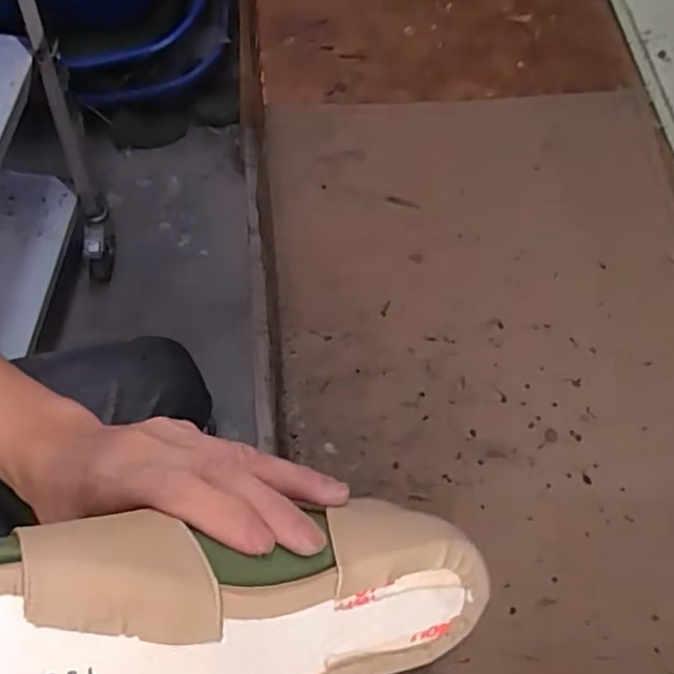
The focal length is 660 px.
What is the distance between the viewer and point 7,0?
0.925 metres

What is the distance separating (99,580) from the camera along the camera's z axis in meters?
0.198

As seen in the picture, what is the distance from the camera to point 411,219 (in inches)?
18.32

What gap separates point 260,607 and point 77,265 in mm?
1114

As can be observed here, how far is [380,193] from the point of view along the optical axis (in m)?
0.473

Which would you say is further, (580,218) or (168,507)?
(580,218)

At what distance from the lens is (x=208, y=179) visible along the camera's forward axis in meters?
1.308

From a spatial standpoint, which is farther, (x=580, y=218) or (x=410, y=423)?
(x=580, y=218)

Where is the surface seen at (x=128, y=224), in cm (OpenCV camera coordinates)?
(-43.0, -22.4, 128.9)

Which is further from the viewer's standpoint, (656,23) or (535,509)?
(656,23)

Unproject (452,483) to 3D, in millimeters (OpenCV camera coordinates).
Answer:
(62, 85, 387)

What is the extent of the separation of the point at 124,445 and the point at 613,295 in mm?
333

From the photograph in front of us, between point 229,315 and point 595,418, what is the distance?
32.68 inches

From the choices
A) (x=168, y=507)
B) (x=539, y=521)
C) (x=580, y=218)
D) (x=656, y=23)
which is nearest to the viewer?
(x=168, y=507)

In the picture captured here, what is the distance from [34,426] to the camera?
1.026 feet

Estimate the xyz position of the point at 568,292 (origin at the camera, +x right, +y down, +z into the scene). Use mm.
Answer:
(145, -27, 454)

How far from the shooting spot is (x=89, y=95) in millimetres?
1219

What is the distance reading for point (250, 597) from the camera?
22.9 cm

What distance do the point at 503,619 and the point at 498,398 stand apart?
0.413 ft

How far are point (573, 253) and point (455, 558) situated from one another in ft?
0.839

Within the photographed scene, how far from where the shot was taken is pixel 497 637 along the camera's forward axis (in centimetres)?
35.3

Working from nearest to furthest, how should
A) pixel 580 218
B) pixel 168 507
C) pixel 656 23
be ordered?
pixel 168 507
pixel 580 218
pixel 656 23

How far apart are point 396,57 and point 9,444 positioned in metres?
0.411
